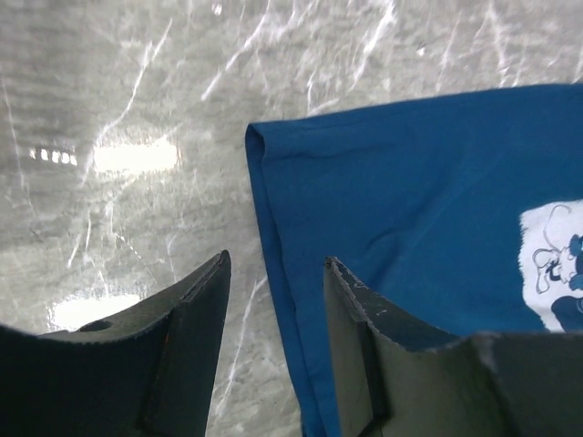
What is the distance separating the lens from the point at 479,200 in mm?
341

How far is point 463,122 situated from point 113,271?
0.318 m

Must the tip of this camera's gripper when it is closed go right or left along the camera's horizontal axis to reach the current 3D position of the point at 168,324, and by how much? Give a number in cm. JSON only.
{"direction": "left", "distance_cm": 2.1}

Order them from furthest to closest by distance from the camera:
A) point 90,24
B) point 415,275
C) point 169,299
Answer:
point 415,275
point 90,24
point 169,299

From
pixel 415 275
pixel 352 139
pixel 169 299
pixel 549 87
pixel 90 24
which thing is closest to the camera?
pixel 169 299

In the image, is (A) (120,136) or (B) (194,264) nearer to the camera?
(A) (120,136)

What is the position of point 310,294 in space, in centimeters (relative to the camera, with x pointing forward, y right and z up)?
(29.2, 1.6, -6.0)

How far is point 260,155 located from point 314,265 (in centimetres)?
9.9

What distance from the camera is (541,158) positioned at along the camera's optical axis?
34.9 centimetres

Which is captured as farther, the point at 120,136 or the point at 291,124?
the point at 291,124

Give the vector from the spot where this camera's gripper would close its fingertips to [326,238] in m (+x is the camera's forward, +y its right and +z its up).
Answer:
(0.144, 0.036, 0.004)

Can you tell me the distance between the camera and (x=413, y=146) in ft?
1.025

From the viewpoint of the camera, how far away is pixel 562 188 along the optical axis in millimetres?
366

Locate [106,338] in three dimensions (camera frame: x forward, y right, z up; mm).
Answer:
(62, -32, -21)

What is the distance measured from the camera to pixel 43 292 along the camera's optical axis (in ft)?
0.782

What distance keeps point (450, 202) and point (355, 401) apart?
293 millimetres

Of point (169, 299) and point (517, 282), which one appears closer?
point (169, 299)

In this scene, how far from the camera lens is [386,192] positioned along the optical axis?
31.0 centimetres

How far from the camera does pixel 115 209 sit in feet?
0.814

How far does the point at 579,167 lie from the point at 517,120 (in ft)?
0.320

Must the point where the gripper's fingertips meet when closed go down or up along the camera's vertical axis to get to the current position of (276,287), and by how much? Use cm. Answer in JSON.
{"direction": "down", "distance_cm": 3.5}

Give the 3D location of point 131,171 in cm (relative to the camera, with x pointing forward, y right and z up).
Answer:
(24.9, -11.1, 3.5)

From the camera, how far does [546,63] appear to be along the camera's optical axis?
358 mm

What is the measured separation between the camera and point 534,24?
1.146ft

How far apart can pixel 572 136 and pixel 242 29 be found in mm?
339

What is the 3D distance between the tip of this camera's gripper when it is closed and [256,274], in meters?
0.137

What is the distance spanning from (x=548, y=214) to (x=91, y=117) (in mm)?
428
